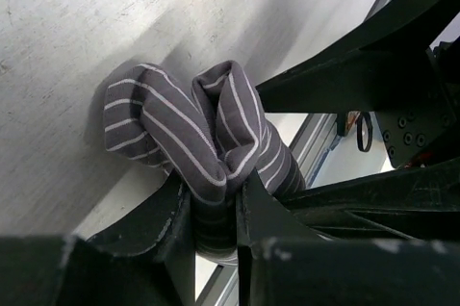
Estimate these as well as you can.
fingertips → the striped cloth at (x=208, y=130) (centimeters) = 3.5
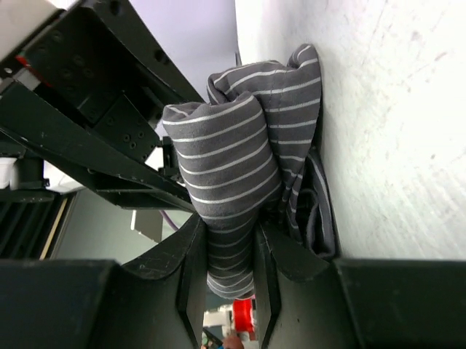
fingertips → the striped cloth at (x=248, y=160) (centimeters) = 4.9
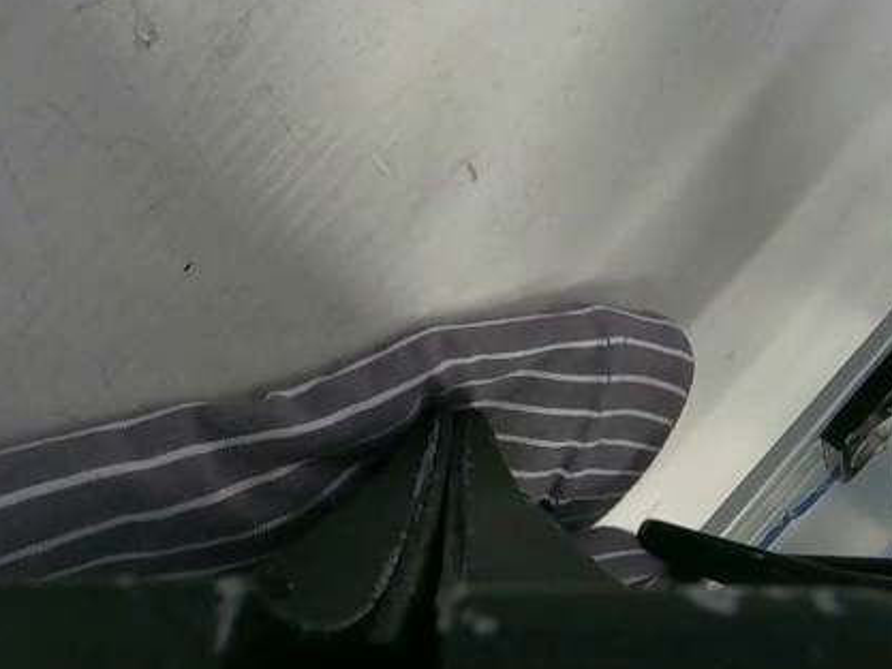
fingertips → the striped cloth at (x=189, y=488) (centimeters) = 5.2
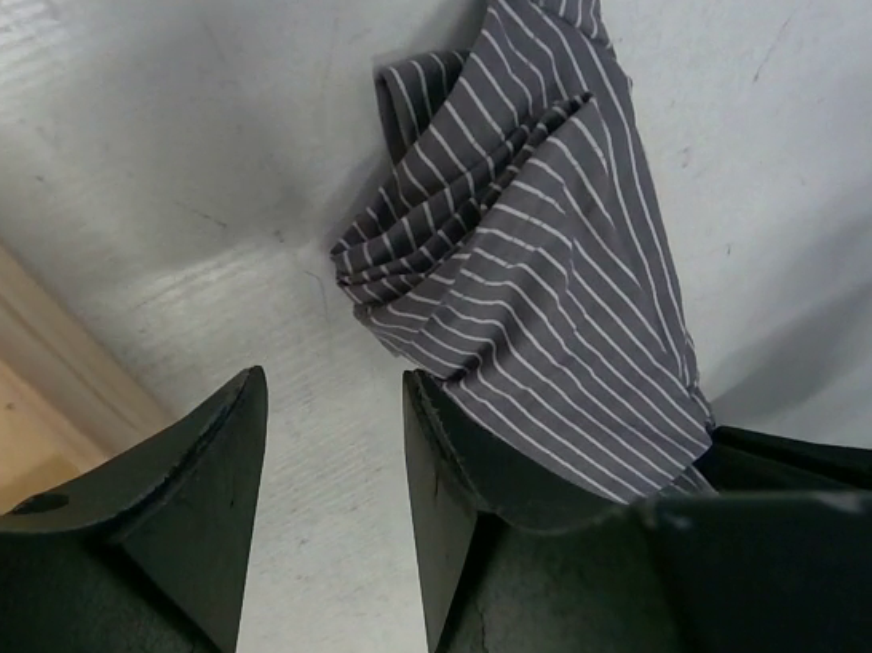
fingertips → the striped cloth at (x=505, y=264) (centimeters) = 6.7
